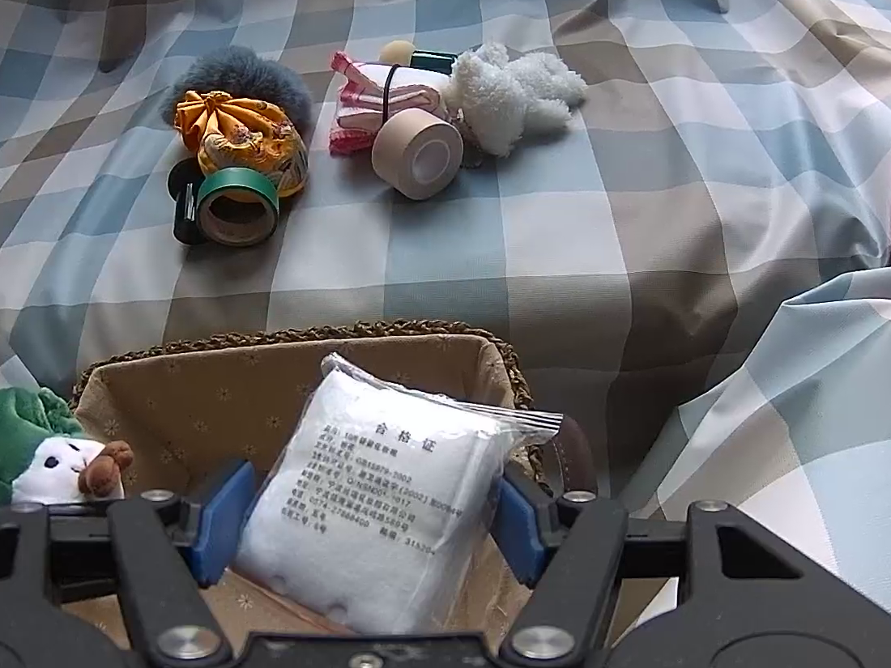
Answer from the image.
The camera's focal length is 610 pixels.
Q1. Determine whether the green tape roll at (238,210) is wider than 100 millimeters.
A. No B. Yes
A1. A. No

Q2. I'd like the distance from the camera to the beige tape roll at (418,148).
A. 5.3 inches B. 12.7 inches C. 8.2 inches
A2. B. 12.7 inches

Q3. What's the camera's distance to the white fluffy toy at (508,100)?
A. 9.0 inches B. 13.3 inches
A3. B. 13.3 inches

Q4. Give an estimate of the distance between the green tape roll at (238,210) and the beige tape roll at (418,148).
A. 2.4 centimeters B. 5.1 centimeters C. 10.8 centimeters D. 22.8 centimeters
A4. C. 10.8 centimeters

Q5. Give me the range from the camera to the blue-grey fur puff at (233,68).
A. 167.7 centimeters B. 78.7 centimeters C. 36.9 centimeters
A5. C. 36.9 centimeters

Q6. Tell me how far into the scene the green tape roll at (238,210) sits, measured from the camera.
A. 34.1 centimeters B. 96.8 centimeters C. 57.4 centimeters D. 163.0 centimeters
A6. A. 34.1 centimeters

